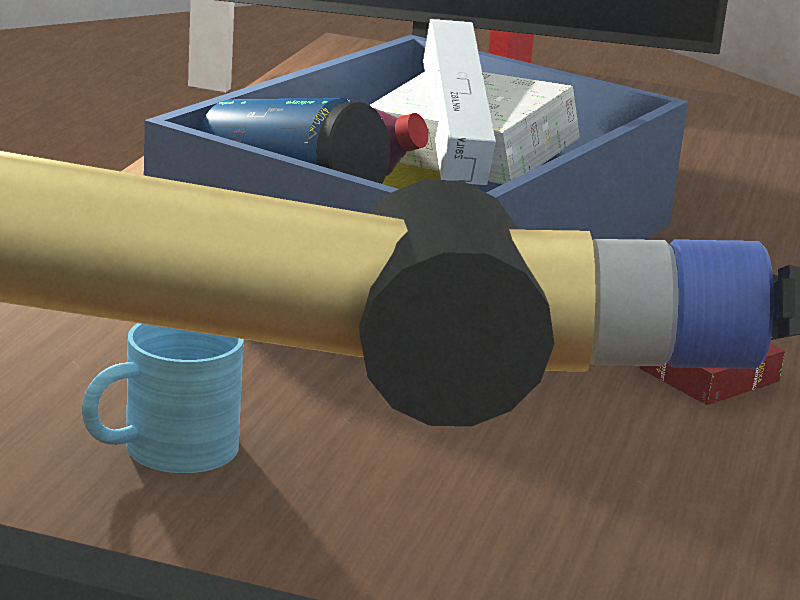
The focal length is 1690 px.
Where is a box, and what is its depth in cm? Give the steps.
Location: (459, 102)
Edges: (435, 105), (486, 97)
Span in pixels = √((486 - 435)² + (105 - 97)²) = 52 px
Actual span ≈ 4.5 cm
Distance from the camera = focal length · actual span / span in pixels = 1690 · 4.5 / 52 = 146.2 cm
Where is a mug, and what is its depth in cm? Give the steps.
Location: (174, 399)
Edges: (88, 387), (239, 410)
Span in pixels = √((239 - 88)² + (410 - 387)²) = 153 px
Actual span ≈ 10.0 cm
Distance from the camera = focal length · actual span / span in pixels = 1690 · 10.0 / 153 = 110.5 cm
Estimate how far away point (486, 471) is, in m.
1.120
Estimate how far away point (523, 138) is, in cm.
143.9
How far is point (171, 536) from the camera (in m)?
1.016
